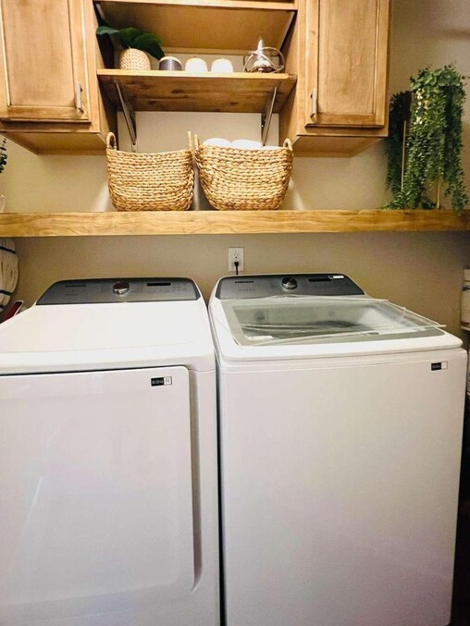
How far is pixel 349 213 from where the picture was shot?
1454 millimetres

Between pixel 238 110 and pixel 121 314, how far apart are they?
1172mm

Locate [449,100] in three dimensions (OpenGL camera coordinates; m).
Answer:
(0.89, 0.89, -1.36)

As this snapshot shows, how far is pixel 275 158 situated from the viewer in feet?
4.36

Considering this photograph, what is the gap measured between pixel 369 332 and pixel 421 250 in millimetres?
1078

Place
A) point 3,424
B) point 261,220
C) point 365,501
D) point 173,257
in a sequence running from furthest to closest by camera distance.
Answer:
point 173,257 > point 261,220 > point 365,501 > point 3,424

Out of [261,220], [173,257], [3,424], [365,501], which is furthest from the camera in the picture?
[173,257]

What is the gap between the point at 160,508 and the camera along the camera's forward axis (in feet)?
3.19

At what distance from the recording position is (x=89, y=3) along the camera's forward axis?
3.84 ft

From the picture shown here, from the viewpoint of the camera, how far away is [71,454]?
91 cm

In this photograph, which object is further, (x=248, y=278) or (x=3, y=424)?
(x=248, y=278)

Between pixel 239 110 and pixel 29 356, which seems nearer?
pixel 29 356

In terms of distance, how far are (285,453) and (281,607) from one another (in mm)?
497

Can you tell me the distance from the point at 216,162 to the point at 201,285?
2.19 feet

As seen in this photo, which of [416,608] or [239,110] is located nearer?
[416,608]

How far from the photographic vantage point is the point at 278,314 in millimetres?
1386

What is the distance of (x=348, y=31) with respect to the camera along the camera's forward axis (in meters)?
1.27

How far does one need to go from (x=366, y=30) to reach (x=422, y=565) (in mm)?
1906

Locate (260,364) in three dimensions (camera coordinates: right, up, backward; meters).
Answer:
(0.07, -0.14, -0.94)

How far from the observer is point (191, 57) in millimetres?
1572

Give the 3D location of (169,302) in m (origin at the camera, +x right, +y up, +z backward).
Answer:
(-0.28, 0.05, -1.44)

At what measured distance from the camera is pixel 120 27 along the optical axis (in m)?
1.38

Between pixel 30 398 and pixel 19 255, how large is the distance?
1080 mm
